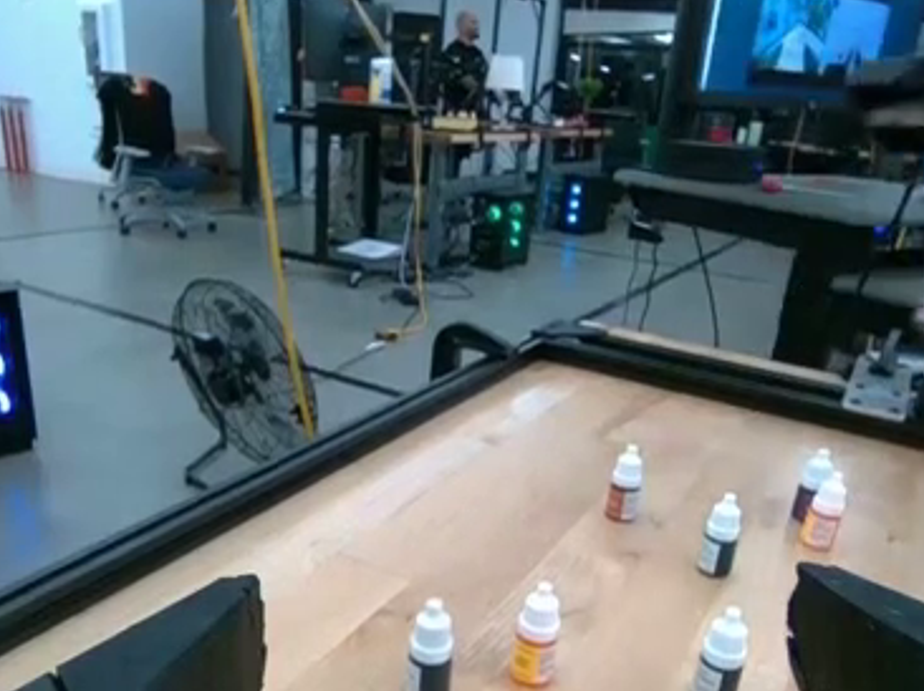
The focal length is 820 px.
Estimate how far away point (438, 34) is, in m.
3.528
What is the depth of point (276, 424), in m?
2.110
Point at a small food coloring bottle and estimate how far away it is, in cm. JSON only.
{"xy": [544, 611], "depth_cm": 36.1}
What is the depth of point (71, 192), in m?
5.225
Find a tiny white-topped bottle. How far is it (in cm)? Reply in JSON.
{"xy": [723, 528], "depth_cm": 45.9}
